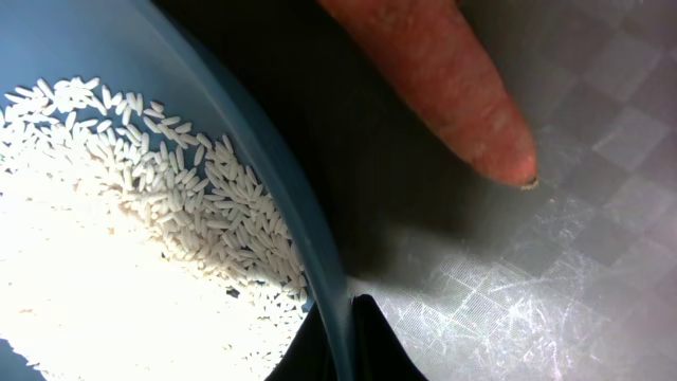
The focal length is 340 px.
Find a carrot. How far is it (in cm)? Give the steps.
Location: (415, 35)
Edge pixels: (411, 106), (480, 46)
Size in the image = sqrt((480 - 411)^2 + (106 - 46)^2) = 91 px
Real size ≈ 1.9 cm
Depth = focal length * real size / size in the image = 340 * 1.9 / 91 = 7.1 cm
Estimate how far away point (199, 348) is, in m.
0.123
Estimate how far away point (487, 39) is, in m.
0.083
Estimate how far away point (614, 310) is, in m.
0.096
